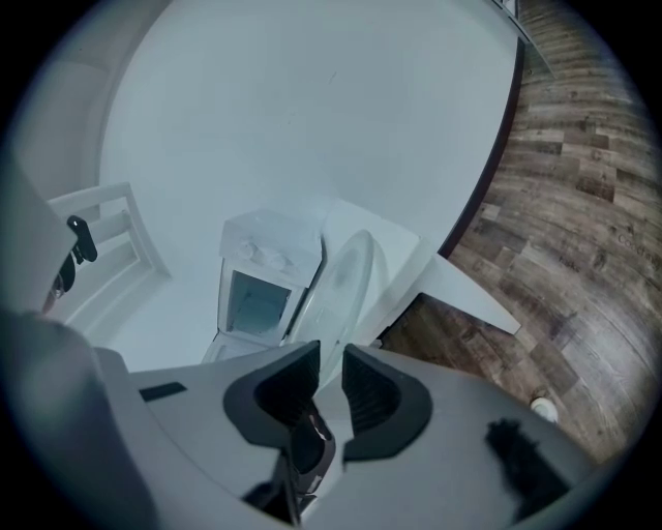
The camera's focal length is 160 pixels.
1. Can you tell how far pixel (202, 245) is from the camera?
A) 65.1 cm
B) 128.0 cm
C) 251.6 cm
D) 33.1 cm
A
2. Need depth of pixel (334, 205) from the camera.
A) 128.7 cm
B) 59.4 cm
B
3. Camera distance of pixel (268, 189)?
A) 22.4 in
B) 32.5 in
A
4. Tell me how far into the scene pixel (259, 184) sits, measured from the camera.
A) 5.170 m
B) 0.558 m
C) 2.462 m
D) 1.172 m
B
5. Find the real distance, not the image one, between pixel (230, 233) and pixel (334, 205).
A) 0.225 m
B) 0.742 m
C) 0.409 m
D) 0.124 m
C
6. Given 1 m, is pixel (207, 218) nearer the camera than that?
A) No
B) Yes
B
